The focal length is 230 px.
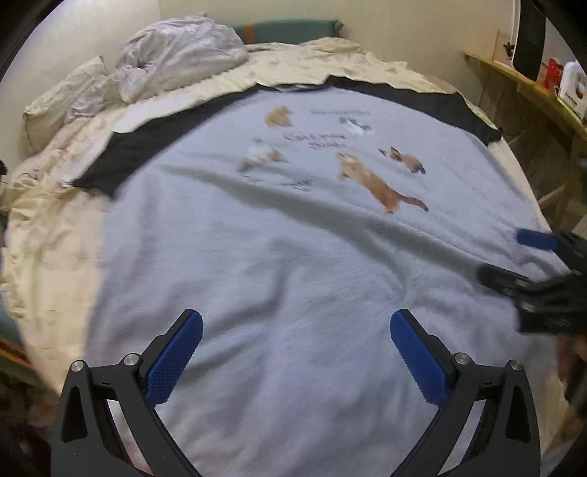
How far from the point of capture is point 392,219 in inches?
8.61

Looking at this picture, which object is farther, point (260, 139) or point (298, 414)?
point (260, 139)

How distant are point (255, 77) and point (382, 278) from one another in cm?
68.4

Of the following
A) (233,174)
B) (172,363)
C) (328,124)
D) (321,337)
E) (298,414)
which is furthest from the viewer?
(328,124)

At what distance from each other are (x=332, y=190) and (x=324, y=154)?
0.076 meters

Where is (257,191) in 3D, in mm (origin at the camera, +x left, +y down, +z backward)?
(39, -59, -240)

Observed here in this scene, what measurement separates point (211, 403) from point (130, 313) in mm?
103

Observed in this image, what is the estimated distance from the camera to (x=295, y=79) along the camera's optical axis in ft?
1.688

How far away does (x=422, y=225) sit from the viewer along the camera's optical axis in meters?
0.219

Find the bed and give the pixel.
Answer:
[55, 227]

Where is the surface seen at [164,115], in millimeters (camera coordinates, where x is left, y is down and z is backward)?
(313, -316, -418)

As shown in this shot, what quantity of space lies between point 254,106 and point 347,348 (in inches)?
16.89

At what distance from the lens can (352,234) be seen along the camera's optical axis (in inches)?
8.26

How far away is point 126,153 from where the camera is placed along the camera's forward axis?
332 mm

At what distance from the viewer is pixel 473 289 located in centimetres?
17.5

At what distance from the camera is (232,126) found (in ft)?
1.118

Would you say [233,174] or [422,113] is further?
[422,113]

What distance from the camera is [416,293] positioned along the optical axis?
0.586ft

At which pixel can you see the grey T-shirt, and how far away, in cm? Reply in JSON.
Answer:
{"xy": [293, 256], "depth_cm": 19.7}
